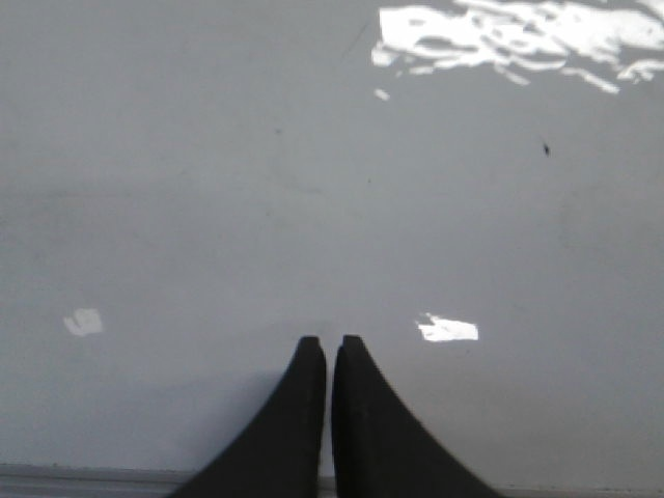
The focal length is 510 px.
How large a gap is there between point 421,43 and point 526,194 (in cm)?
5.6

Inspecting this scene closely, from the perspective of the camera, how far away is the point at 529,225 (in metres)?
0.152

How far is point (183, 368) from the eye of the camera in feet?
0.483

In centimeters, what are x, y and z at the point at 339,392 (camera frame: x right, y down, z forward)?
(0.1, 3.1, 9.5)

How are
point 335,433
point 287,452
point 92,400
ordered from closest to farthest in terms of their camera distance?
point 287,452 < point 335,433 < point 92,400

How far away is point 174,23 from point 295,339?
0.104m

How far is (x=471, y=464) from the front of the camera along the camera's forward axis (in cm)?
14.4

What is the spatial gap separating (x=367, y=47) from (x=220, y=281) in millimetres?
84

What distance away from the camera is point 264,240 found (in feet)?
0.498

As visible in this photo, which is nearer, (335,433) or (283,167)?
(335,433)

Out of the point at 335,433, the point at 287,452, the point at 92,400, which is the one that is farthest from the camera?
the point at 92,400

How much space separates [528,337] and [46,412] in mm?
139

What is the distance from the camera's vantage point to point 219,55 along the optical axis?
0.520ft

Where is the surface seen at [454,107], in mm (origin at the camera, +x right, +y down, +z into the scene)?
(37, -37, 156)

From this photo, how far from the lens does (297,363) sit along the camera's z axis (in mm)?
97

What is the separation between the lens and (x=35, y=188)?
0.154 metres

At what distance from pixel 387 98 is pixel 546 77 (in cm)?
4.8

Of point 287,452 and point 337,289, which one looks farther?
point 337,289

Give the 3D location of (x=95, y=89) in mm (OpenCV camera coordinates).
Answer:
(-72, -42, 157)

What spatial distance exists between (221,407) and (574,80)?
0.142 m

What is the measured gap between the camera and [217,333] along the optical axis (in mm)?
149

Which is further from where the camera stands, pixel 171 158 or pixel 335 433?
pixel 171 158

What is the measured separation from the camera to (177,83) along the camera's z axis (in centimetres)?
15.7
